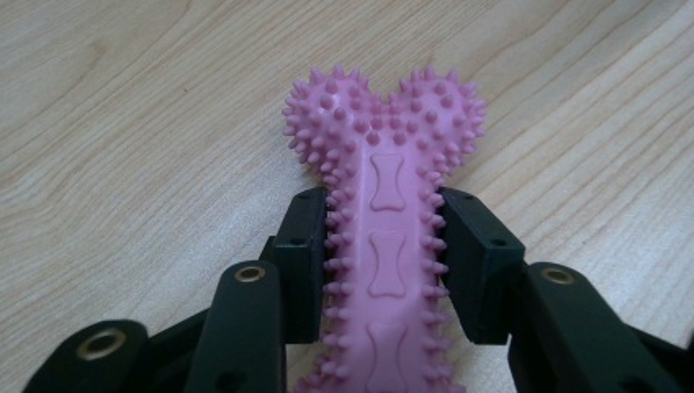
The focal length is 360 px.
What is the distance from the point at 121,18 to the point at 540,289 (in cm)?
17.6

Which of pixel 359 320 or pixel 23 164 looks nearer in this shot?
pixel 359 320

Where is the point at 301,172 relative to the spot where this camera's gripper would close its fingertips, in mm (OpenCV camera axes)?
(-25, -16, 10)

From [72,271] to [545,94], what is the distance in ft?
0.573

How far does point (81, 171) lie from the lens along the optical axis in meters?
0.125

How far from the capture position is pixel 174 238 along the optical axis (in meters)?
0.118

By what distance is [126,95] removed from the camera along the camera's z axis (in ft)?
0.439

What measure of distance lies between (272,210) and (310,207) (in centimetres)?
3.7

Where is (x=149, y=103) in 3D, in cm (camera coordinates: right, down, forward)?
(-7.4, -3.5, 13.3)

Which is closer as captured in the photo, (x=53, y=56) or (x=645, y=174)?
(x=645, y=174)

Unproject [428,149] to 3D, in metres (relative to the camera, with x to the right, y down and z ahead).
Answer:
(0.020, -0.012, 0.087)

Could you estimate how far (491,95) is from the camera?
0.130 meters

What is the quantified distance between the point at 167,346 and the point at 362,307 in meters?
0.036

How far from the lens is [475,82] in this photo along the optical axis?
0.434 ft

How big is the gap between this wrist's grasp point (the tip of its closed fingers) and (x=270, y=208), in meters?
0.036

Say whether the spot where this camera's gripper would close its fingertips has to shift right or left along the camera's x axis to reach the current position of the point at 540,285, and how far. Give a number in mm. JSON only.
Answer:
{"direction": "right", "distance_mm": 26}

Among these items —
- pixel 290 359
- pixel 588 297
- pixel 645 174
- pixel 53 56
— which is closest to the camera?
pixel 588 297

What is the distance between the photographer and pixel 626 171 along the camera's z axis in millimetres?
120

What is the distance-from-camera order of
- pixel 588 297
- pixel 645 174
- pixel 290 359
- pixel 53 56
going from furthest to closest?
1. pixel 53 56
2. pixel 645 174
3. pixel 290 359
4. pixel 588 297

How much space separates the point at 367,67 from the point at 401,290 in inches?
3.66

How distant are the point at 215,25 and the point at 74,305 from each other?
0.372 ft

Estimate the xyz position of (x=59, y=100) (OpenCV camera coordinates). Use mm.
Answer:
(-109, -36, 133)

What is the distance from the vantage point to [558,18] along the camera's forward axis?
5.48 inches

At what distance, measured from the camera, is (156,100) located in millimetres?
133

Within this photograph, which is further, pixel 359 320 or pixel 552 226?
pixel 552 226

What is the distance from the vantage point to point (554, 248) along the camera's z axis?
11.4 centimetres

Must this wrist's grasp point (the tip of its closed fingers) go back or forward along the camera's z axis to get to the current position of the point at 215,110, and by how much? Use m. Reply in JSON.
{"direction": "forward", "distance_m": 0.018}
